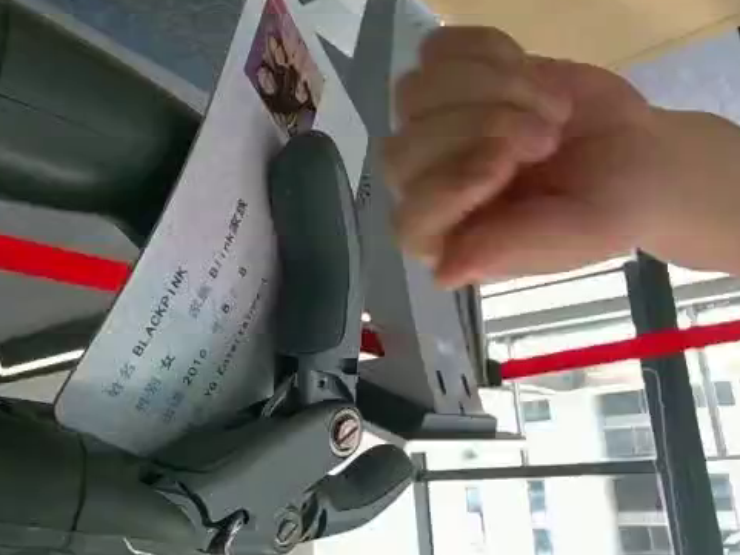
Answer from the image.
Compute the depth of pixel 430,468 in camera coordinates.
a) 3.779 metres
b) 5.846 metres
a) 3.779 metres

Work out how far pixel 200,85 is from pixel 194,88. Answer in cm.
2.2 centimetres

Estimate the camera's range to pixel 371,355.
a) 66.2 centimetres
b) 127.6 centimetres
b) 127.6 centimetres

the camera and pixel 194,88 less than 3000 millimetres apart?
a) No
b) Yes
b) Yes

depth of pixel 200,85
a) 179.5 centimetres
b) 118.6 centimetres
a) 179.5 centimetres

